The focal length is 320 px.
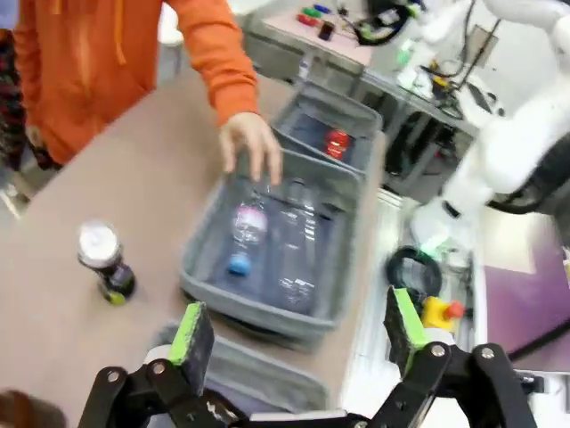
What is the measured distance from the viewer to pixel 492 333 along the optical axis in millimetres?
651

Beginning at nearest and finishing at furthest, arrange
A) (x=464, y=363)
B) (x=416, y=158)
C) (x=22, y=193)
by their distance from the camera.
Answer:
1. (x=464, y=363)
2. (x=22, y=193)
3. (x=416, y=158)

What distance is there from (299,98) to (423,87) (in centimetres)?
121.1

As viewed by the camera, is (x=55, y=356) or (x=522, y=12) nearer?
(x=55, y=356)

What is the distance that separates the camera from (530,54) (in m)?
2.200

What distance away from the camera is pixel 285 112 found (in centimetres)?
72.9

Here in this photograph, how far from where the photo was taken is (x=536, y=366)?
56.1 cm

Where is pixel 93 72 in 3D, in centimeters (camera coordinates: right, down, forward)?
(-39.6, -29.9, 53.1)

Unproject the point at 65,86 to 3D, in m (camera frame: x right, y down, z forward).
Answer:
(-0.462, -0.276, 0.524)

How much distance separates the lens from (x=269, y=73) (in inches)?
112.19

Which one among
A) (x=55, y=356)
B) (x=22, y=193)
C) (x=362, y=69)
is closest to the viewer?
(x=55, y=356)

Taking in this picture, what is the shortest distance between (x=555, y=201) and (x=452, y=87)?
2.067m

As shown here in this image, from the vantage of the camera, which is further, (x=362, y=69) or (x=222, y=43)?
(x=362, y=69)

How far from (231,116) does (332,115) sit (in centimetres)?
40.1

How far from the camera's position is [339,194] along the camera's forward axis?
0.581m

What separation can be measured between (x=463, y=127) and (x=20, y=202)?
2339 millimetres

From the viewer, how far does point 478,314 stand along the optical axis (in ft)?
2.291

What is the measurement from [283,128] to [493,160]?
48.0cm

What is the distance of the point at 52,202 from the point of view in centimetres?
46.0

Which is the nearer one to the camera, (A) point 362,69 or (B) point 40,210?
(B) point 40,210

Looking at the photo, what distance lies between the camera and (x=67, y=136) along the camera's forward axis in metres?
0.622

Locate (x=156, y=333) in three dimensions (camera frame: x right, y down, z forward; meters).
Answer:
(-0.148, 0.130, 0.332)

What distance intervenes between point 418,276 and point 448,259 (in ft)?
0.385
